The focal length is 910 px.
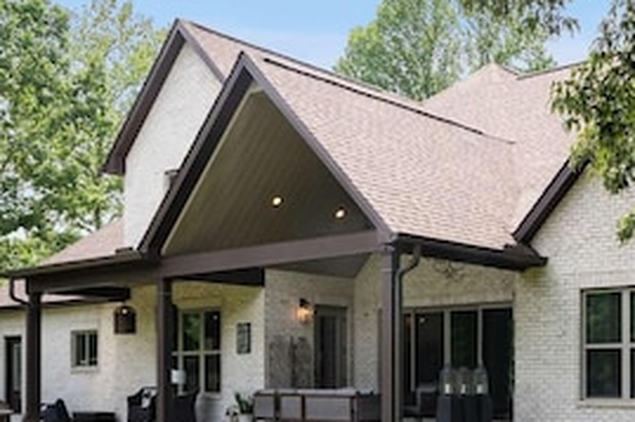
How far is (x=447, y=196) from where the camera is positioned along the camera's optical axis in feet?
44.2

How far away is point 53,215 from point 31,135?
8.30 ft

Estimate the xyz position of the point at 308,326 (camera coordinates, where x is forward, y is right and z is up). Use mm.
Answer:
(16822, -150, -2124)

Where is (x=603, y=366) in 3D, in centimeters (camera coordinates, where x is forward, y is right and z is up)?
(1239, 404, -219)

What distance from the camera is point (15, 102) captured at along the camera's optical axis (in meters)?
30.6

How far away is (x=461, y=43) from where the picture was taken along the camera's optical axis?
36493mm

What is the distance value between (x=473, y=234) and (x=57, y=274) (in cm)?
881

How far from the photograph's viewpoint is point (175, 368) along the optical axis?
1863cm

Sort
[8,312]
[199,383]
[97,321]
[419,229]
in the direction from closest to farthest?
1. [419,229]
2. [199,383]
3. [97,321]
4. [8,312]

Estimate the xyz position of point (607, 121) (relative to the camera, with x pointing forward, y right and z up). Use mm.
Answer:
(8654, 2802, 878)

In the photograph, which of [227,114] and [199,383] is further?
[199,383]

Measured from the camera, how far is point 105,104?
34.3 meters

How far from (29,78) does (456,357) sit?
1988 centimetres

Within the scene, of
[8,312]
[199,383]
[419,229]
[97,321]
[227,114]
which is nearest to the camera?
[419,229]

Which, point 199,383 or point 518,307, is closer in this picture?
point 518,307

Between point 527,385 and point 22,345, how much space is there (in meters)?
16.1

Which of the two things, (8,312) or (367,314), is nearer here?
(367,314)

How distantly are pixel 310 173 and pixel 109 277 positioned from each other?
4058 millimetres

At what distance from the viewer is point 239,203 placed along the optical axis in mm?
15660

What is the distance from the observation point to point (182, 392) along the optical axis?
60.4ft

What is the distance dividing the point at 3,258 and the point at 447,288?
767 inches

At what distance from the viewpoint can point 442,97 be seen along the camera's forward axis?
2090 centimetres

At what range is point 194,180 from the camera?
14.9 metres
